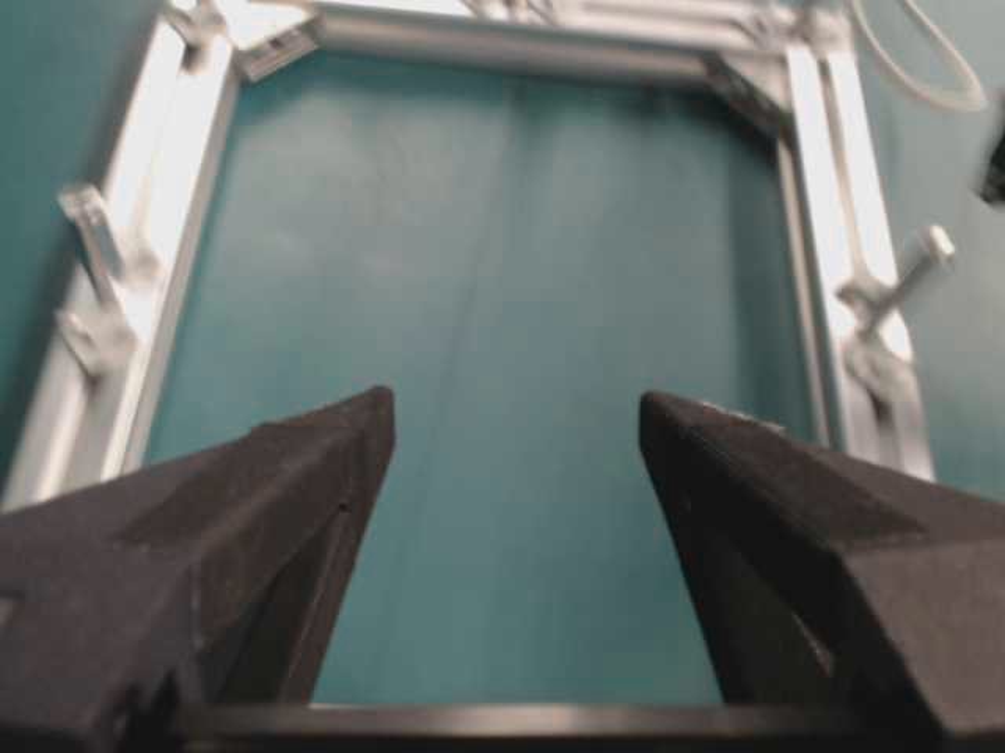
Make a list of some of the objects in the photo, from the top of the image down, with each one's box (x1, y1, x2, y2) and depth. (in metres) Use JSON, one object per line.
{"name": "silver aluminum frame", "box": [3, 0, 933, 510], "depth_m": 0.331}
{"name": "white cable", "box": [848, 0, 988, 113], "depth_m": 0.486}
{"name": "black plastic part", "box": [641, 394, 1005, 751], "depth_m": 0.064}

